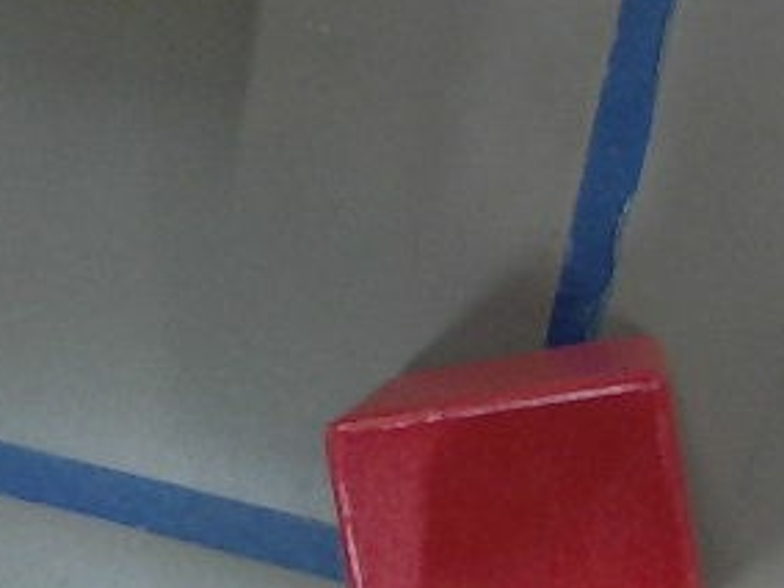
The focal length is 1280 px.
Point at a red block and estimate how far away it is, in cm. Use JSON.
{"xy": [509, 492], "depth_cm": 17.4}
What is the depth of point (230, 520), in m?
0.232
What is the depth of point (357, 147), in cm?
22.4
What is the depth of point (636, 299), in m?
0.220
